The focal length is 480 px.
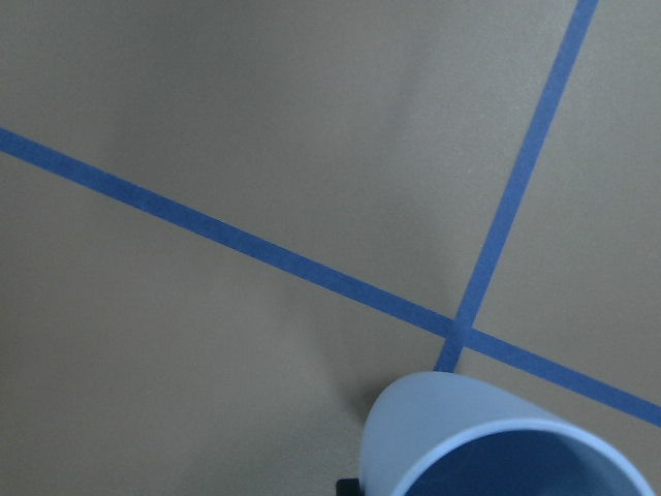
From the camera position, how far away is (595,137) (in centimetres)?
24.3

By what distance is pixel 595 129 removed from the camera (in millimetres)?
243

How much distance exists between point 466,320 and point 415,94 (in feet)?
0.374

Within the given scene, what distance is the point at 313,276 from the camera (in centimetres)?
23.2

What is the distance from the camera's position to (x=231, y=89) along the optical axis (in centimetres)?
22.6

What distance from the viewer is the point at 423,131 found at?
235 millimetres

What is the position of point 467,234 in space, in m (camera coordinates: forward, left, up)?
(0.238, -0.067, 0.008)

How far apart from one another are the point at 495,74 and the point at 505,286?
10.5 centimetres

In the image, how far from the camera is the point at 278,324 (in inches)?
9.08

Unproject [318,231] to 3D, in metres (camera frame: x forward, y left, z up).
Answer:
(0.231, 0.006, 0.009)

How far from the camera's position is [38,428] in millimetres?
222

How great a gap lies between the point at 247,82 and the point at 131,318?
0.124 metres

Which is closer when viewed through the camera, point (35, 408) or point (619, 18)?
point (35, 408)

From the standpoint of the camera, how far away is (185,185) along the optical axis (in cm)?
22.5

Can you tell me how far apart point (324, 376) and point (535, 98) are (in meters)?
0.173

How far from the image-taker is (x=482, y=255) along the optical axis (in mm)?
239

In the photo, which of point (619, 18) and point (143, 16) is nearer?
point (143, 16)

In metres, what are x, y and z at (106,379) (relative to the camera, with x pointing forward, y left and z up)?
(0.224, 0.105, -0.060)

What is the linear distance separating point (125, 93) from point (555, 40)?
0.210 metres
